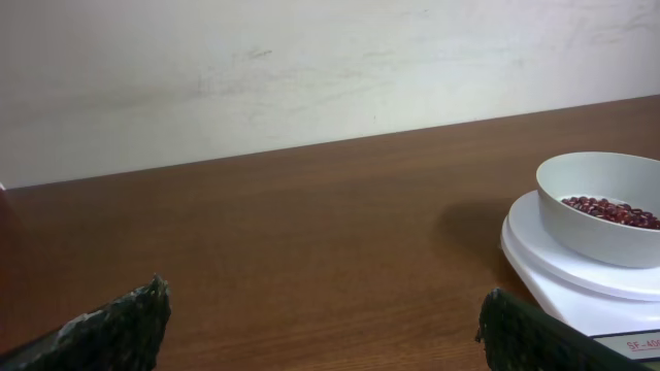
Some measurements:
Prompt: Figure out whether the bowl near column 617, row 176 lies left or right of the hand.
Response: Right

Prompt: how far ahead along the gripper direction is the scale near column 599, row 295
Response: Approx. 120 millimetres

Prompt: Determine the left-right offset of the scale from the fingertips.
Response: Right 205 millimetres

